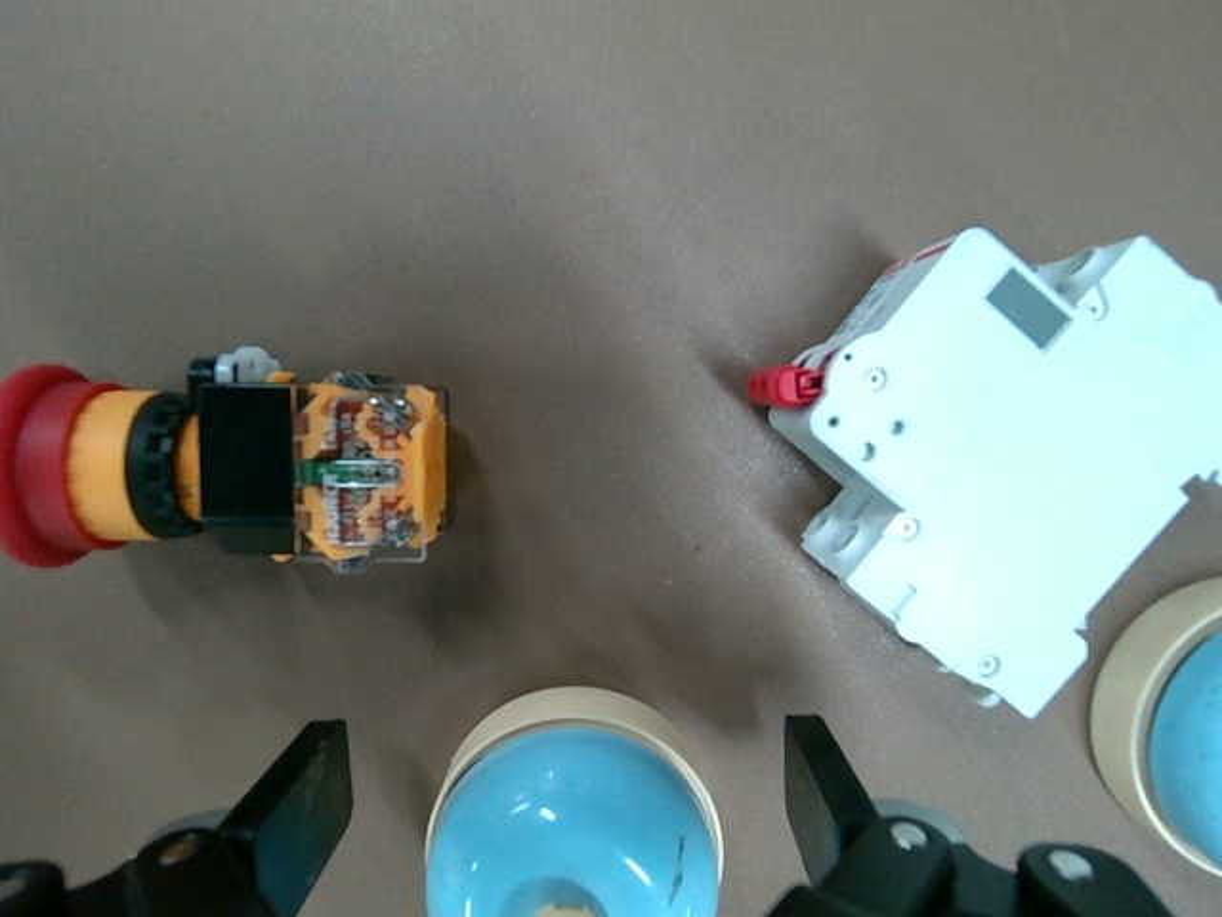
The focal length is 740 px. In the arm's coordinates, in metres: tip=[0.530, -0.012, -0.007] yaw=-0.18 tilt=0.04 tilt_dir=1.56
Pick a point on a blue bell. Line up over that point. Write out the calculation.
Blue bell: pixel (575, 820)
Where the gripper would land: (566, 730)
Offset right in the picture ≈ 0.003 m
Offset up in the picture ≈ -0.002 m
Picture right, in the arm's axes = (cos(yaw), sin(yaw)) = (cos(-0.18), sin(-0.18)) = (0.984, -0.179)
Picture up, in the arm's axes = (-sin(yaw), cos(yaw)) = (0.179, 0.984)
Move = offset right · picture right + offset up · picture up = 0.003 · (0.984, -0.179) + (-0.002) · (0.179, 0.984) = (0.003, -0.003) m
New position = tip + move = (0.530, -0.012) + (0.003, -0.003) = (0.533, -0.015) m
Length of the move = √(0.003² + (-0.003)²) = 0.004 m
Lined up to begin with (within 0.02 m)? 0.004 < 0.02, so yes
